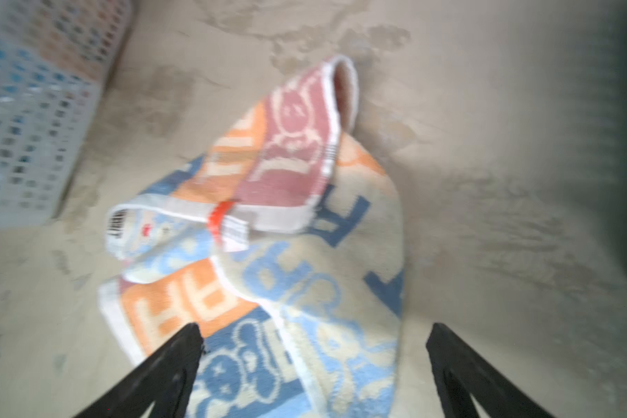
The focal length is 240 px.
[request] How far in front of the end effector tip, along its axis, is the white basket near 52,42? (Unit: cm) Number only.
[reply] 21.1
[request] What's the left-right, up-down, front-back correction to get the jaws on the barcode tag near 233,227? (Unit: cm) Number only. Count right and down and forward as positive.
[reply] [-4.7, -1.3, 6.0]
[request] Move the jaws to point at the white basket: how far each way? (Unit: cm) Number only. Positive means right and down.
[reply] [-25.1, -11.8]
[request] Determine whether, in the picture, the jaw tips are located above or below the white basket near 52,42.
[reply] below
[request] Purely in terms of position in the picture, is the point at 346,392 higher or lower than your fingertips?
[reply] lower
